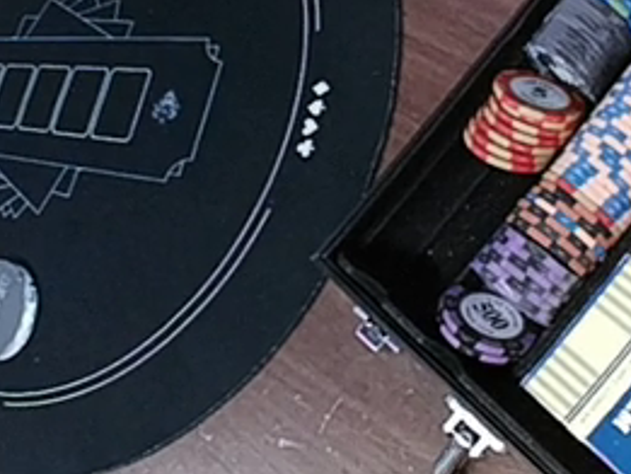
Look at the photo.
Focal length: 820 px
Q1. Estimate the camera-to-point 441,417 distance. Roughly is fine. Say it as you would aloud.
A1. Three hundred forty-three millimetres

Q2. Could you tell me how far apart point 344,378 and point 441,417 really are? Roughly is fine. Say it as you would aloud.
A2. Forty-nine millimetres

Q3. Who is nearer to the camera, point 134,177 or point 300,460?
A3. Point 300,460

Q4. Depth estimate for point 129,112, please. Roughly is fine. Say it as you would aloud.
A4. Four hundred seventy millimetres

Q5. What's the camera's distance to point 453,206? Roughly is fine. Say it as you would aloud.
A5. Three hundred fifty-eight millimetres

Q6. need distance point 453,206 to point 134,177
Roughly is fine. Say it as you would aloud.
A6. One hundred ninety millimetres

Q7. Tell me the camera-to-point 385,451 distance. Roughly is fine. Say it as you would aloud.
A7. Three hundred fifty-one millimetres

